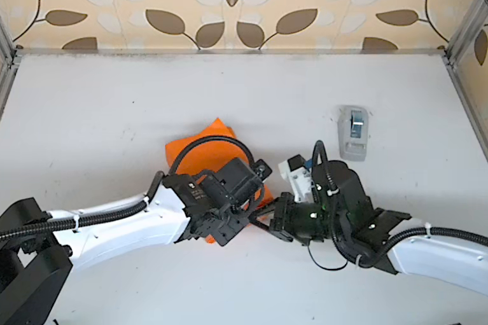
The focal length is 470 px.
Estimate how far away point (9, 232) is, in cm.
43.5
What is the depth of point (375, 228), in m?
0.66
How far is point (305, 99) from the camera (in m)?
1.14
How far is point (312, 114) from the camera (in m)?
1.09
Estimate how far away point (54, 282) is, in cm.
43.5
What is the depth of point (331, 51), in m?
1.26
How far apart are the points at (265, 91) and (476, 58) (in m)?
0.54
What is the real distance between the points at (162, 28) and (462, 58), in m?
0.80
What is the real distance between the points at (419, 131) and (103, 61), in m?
0.78
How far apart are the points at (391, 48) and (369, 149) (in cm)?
36.5
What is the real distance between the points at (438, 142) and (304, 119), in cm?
29.9
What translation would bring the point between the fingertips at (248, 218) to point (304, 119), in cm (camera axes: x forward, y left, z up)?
23.4, -15.3, 17.1
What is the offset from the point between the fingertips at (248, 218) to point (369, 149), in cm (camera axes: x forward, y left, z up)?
17.0, -28.2, 10.7
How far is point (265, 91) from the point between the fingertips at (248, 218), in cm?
41.6
